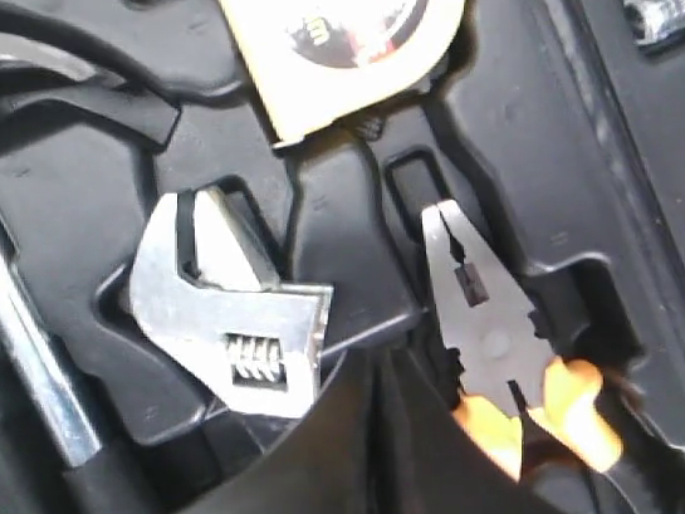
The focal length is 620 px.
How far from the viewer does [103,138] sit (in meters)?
0.16

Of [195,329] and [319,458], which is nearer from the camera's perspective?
[319,458]

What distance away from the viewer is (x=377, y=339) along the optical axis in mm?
165

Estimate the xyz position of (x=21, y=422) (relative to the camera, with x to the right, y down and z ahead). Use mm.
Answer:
(-83, 43, 166)

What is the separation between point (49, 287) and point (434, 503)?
0.12 meters

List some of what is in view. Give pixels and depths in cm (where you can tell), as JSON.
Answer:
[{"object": "wrench", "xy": [241, 327], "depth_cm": 15.6}, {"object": "orange-handled pliers", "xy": [479, 309]}]

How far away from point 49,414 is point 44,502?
23 mm

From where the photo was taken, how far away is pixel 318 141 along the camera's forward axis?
0.524 ft

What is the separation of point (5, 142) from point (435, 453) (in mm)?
134

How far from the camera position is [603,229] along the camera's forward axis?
0.532ft

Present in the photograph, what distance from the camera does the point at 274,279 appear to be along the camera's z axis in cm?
16.0

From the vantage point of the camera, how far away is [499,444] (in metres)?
0.17

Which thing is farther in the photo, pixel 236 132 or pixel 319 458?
pixel 236 132

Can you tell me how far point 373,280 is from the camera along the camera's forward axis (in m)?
0.16

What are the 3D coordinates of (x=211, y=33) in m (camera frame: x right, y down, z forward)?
(-0.032, -0.055, 0.152)

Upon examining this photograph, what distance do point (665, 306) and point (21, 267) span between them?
167 millimetres

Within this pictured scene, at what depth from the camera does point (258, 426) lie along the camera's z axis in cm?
16.8

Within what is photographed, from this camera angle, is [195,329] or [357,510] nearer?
[357,510]
